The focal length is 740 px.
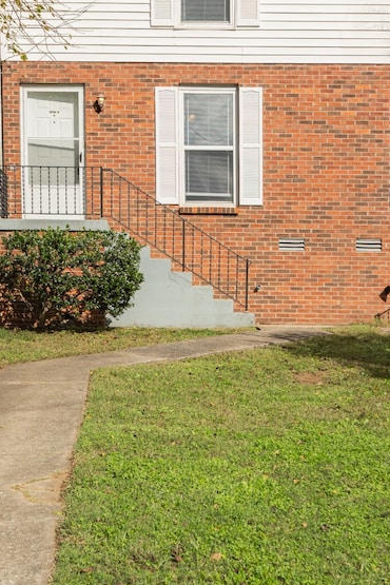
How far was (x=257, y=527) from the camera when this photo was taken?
3.61 meters

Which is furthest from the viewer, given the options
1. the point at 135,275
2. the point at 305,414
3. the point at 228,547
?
the point at 135,275

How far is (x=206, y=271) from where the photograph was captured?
11911mm

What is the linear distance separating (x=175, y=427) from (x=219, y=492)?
1423 mm

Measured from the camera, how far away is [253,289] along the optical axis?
1199cm

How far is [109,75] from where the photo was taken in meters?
11.9

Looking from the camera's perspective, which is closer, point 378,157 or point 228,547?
point 228,547

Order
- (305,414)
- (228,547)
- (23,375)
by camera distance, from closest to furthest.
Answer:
(228,547)
(305,414)
(23,375)

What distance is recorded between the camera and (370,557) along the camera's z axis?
130 inches

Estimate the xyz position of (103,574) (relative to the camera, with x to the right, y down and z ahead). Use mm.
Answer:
(-379, 1176, 3086)

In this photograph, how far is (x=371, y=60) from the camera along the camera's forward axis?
39.1 ft

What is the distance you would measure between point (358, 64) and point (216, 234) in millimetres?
3591

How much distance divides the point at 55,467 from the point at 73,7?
9.23 metres

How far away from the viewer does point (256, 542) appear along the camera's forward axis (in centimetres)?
343

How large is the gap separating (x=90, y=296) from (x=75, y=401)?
4.16 metres

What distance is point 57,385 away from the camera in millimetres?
7079

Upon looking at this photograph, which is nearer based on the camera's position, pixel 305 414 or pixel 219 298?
pixel 305 414

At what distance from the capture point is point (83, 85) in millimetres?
11894

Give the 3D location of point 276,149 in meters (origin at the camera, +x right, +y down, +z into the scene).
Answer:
(1.33, -2.33, 11.96)

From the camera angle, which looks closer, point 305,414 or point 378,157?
point 305,414

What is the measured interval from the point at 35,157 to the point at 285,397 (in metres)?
7.26

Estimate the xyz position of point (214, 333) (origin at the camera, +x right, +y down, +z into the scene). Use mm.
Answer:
(285, 600, 10794)

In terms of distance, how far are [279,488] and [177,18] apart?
31.3 feet
